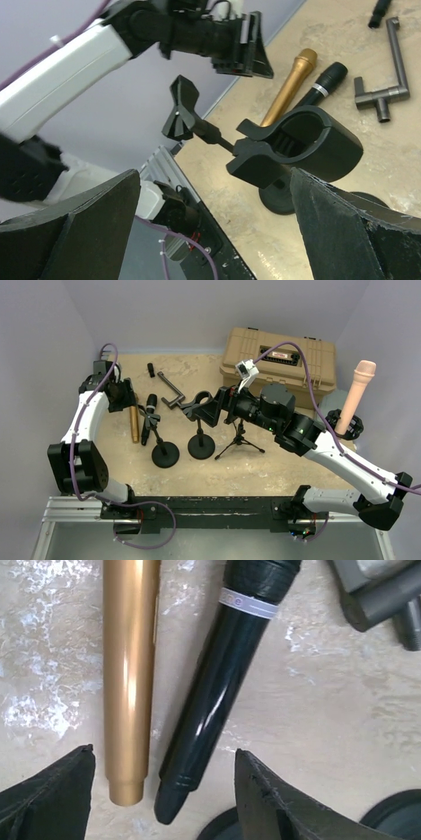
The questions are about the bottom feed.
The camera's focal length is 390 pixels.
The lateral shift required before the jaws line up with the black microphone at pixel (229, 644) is 0.04 m to the right.
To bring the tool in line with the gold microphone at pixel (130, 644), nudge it left.
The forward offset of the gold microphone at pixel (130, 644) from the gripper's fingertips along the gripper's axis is 0.09 m.
